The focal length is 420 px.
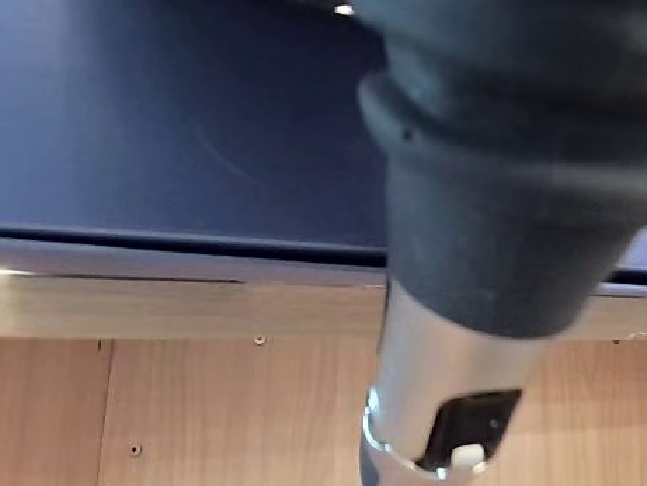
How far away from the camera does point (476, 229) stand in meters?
0.063

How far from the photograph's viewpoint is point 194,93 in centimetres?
8.9

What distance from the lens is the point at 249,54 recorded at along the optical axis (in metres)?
0.094

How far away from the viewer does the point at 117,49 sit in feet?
0.312

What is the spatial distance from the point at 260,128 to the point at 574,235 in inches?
2.41

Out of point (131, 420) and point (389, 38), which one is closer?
point (389, 38)

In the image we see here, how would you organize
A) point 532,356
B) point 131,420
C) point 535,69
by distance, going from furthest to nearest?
1. point 131,420
2. point 532,356
3. point 535,69

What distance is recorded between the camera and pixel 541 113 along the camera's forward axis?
0.182 feet

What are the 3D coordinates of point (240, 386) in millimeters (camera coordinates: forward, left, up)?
(339, 61, -109)

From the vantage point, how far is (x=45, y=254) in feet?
0.272

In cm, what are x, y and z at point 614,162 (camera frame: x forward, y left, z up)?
(5.5, -4.0, 1.1)

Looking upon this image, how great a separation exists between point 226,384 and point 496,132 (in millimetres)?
320

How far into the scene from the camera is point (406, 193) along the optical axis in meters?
0.068

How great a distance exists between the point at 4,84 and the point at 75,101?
0.053 feet

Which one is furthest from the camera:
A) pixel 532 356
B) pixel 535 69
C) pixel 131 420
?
pixel 131 420

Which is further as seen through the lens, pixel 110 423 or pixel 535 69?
pixel 110 423

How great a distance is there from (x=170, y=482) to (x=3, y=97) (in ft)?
1.025

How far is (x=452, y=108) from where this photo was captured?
6.0 cm

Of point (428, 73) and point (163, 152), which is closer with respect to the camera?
point (428, 73)

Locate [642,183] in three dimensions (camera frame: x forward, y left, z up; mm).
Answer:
(56, -45, 8)

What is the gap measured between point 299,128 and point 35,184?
48 millimetres

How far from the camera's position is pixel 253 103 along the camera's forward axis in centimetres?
9.0

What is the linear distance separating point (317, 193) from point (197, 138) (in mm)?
25
